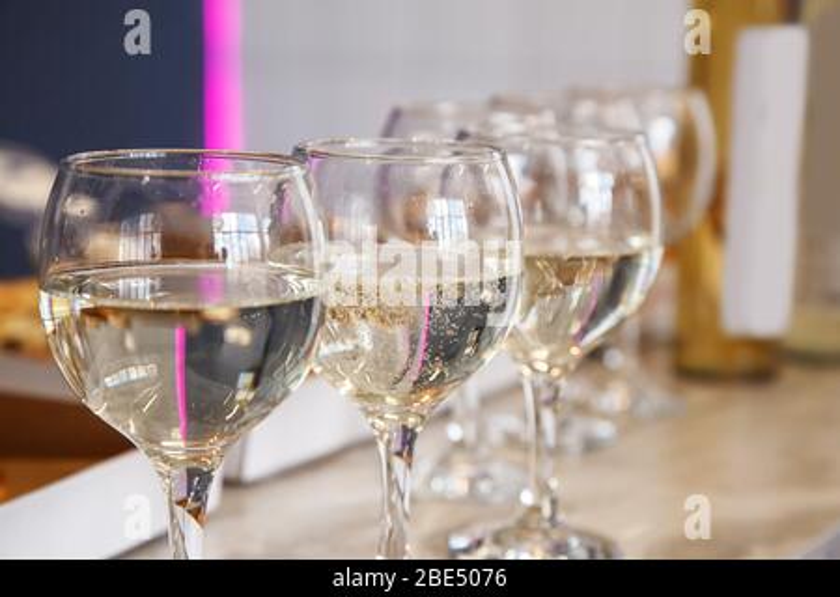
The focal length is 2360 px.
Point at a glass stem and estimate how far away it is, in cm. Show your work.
Location: (542, 446)
Endpoints: (540, 375), (546, 523)
Apparent size = √((546 - 540)² + (523 - 375)²) = 148 px
Physical size ≈ 6.3 cm
Distance from the camera = focal length · physical size / apparent size = 2360 · 6.3 / 148 = 100.5 cm
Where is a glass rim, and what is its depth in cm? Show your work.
Location: (157, 153)
Endpoints: (58, 163), (303, 166)
Apparent size = √((303 - 58)² + (166 - 163)²) = 245 px
Physical size ≈ 8.4 cm
Distance from the camera = focal length · physical size / apparent size = 2360 · 8.4 / 245 = 80.9 cm
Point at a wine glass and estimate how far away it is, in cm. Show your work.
Location: (570, 305)
Endpoints: (529, 558), (600, 133)
Apparent size = √((600 - 529)² + (558 - 133)²) = 431 px
Physical size ≈ 17.9 cm
Distance from the camera = focal length · physical size / apparent size = 2360 · 17.9 / 431 = 98.0 cm
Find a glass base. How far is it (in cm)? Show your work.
Location: (531, 543)
Endpoints: (448, 541), (615, 543)
Apparent size = √((615 - 448)² + (543 - 541)²) = 167 px
Physical size ≈ 7.0 cm
Distance from the camera = focal length · physical size / apparent size = 2360 · 7.0 / 167 = 98.9 cm
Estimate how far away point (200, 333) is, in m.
0.776
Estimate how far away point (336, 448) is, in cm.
112.5
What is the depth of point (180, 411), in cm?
78.5
